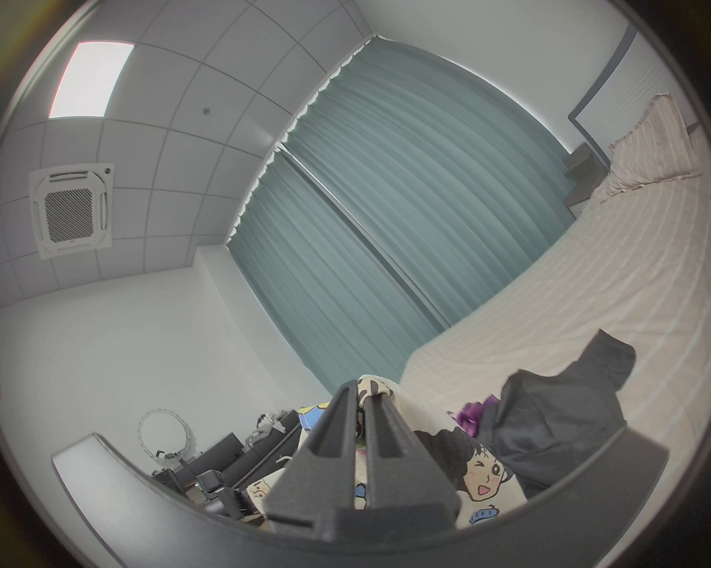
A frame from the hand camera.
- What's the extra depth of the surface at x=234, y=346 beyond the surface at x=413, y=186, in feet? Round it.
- 2 ft
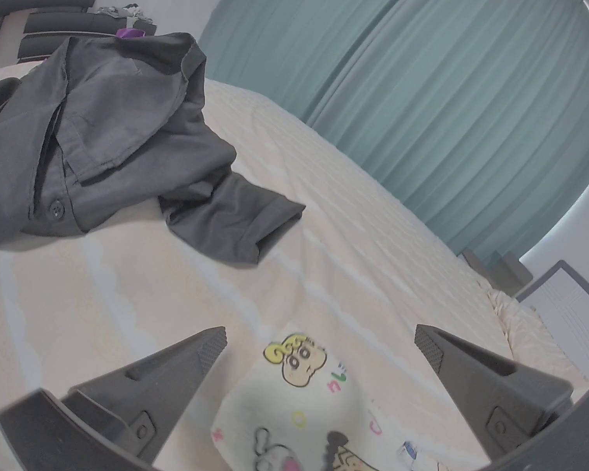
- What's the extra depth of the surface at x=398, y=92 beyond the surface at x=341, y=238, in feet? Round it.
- 2 ft
